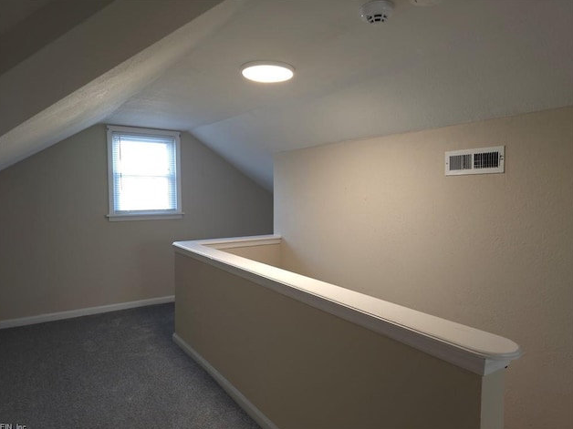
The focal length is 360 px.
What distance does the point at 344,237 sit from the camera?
3263 mm

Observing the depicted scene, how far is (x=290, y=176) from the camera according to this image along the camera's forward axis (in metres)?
3.85

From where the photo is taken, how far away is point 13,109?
1.25m

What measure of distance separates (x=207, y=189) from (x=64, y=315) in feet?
7.03

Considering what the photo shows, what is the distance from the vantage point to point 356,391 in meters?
1.47

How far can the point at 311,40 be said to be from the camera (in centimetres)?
180

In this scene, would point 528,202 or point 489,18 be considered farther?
point 528,202

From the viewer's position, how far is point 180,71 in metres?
2.28

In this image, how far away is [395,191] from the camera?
279 centimetres

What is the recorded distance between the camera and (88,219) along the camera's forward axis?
13.2 ft

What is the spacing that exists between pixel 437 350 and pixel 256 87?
212 cm

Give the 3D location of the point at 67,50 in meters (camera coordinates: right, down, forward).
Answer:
(-0.77, -0.58, 1.28)

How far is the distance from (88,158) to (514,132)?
3.95 metres

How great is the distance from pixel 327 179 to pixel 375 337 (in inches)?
86.0

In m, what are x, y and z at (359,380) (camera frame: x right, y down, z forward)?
(0.29, 0.66, 1.45)

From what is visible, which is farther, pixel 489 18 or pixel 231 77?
pixel 231 77

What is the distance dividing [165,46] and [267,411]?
1950mm

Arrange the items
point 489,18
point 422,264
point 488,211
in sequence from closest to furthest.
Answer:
1. point 489,18
2. point 488,211
3. point 422,264

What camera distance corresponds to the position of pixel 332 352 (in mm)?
1572

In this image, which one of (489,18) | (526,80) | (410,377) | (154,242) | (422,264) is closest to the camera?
(410,377)

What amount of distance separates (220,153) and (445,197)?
309cm

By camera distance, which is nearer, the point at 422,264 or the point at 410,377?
the point at 410,377

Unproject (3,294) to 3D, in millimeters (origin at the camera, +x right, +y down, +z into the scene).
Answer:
(-2813, 798, 3604)
